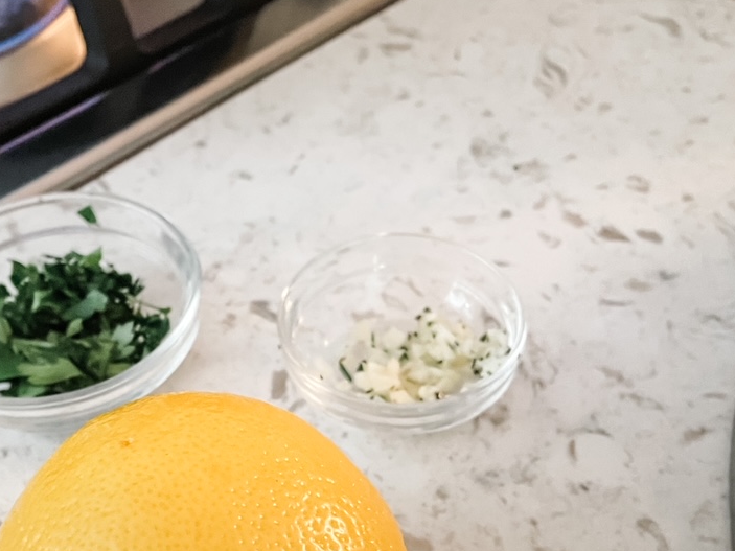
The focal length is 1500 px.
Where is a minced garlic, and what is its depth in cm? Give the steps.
Location: (419, 359)
Endpoints: (340, 365), (509, 349)
Span in the image = sqrt((509 - 340)^2 + (365 - 349)^2) = 170 px
True span: about 4.0 cm
Distance from the camera = focal length * true span / span in the image = 1500 * 4.0 / 170 = 35.3 cm
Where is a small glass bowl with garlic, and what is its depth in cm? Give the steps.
Location: (400, 331)
Endpoints: (278, 323), (524, 340)
Span in the image = sqrt((524 - 278)^2 + (340 - 323)^2) = 247 px
True span: about 6.1 cm
Distance from the camera = focal length * true span / span in the image = 1500 * 6.1 / 247 = 37.0 cm
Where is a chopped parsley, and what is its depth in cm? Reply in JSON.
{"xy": [60, 325], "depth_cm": 35.9}
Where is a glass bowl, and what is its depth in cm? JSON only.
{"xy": [30, 244], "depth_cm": 39.7}
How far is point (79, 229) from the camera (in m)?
0.397
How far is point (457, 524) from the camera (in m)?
0.333
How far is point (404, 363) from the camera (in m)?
0.357
